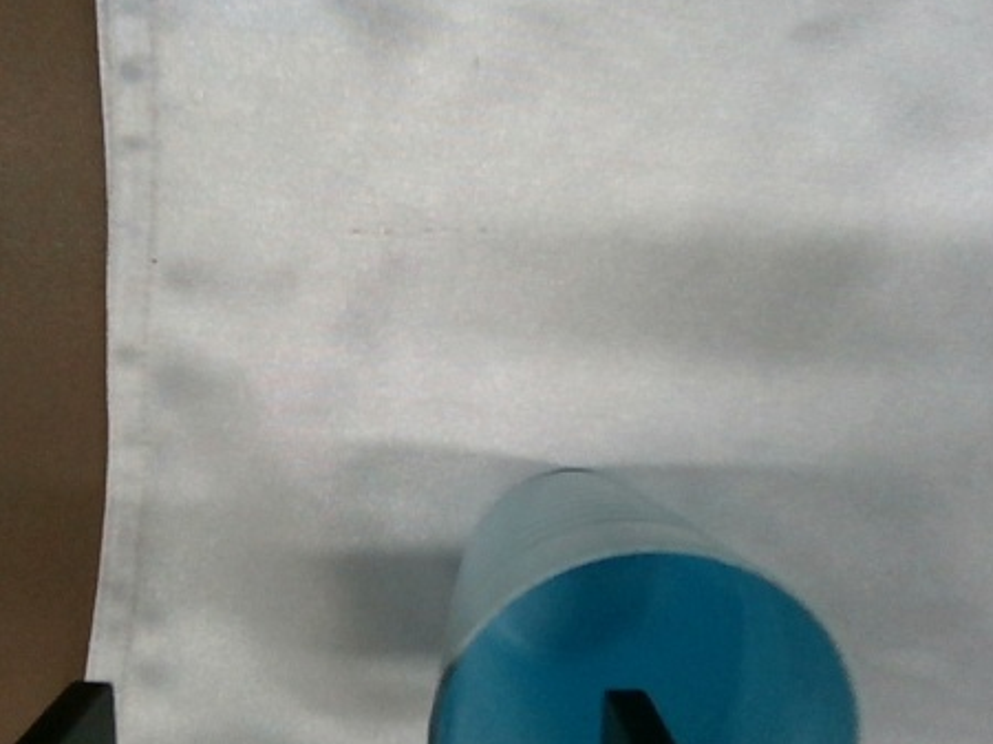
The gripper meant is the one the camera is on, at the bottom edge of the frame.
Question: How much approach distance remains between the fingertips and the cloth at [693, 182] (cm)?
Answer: 5.5 cm

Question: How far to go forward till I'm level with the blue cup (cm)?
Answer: 6.1 cm

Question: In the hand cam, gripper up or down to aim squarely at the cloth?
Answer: up

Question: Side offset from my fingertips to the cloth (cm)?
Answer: right: 7.9 cm

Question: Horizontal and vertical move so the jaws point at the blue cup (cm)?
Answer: right: 5.7 cm, up: 0.8 cm

